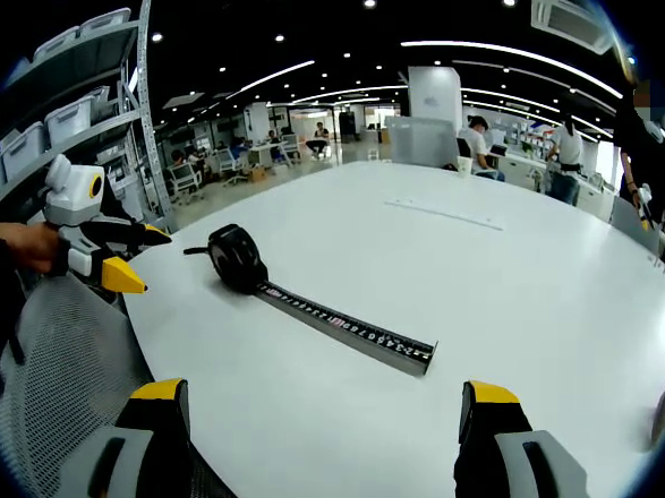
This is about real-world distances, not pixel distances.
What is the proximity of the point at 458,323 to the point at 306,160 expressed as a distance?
5.303 m

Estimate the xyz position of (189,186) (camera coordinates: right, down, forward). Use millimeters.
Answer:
(-2749, -1267, 3956)

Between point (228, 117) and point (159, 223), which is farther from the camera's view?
point (228, 117)

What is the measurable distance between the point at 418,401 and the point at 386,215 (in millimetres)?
391

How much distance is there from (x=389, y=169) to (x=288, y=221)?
0.601 m

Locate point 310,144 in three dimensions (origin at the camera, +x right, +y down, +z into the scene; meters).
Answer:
(-0.459, -2.310, 4.907)

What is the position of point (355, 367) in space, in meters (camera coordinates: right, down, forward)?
(0.021, 0.108, 0.200)

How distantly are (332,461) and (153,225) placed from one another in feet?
3.810

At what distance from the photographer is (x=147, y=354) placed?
0.690 feet

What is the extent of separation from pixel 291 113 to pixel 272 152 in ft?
3.710

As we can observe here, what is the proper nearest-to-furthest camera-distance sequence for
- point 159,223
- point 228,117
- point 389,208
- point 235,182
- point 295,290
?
1. point 295,290
2. point 389,208
3. point 159,223
4. point 235,182
5. point 228,117

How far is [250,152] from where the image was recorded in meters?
4.689

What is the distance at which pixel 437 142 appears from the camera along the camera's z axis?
1174 millimetres

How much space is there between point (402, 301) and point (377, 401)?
130 millimetres

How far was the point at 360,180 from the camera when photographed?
2.527 ft

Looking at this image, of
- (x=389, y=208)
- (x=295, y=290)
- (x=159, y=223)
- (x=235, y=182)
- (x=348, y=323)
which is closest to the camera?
(x=348, y=323)

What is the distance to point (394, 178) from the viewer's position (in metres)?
0.779

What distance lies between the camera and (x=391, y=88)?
4593 mm

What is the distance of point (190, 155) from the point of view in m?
4.338

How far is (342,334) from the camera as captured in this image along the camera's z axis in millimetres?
228

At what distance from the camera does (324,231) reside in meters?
0.447

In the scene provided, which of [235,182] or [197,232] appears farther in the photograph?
[235,182]
